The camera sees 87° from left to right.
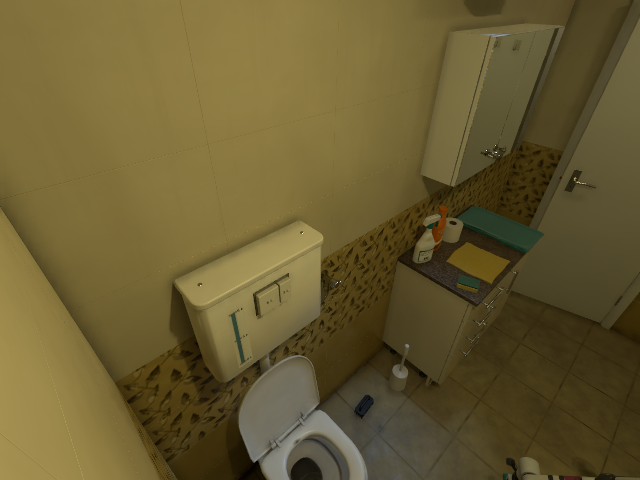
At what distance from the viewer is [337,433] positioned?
1.45m

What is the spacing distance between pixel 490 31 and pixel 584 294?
2109 millimetres

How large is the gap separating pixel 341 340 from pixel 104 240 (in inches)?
51.89

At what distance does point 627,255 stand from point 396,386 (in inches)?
67.67

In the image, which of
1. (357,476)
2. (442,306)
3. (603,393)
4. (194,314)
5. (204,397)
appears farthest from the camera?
(603,393)

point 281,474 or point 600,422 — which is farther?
point 600,422

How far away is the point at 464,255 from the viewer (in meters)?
1.80

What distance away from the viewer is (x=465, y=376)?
2126mm

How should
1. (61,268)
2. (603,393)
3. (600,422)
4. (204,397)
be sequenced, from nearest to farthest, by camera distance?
(61,268)
(204,397)
(600,422)
(603,393)

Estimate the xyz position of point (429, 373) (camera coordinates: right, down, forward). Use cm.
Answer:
(65.3, 79.6, 199.7)

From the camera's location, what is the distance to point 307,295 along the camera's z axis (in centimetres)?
110.0

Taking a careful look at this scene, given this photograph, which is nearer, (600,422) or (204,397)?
(204,397)

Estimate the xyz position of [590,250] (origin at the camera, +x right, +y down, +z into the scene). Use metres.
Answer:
(1.829, 0.071, 2.266)

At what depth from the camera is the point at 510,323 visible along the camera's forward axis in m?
2.47

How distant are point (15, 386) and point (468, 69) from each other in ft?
4.68

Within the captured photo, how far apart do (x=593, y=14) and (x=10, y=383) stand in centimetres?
273.1

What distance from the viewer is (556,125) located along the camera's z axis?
2.19m

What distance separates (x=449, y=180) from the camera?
4.745ft

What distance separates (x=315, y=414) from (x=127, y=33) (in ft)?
4.95

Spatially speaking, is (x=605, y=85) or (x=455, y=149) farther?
(x=605, y=85)

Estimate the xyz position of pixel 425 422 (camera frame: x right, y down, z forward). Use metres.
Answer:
(0.597, 1.033, 1.896)

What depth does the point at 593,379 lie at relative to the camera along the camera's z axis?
2118 mm

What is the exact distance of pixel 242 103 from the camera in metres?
0.78
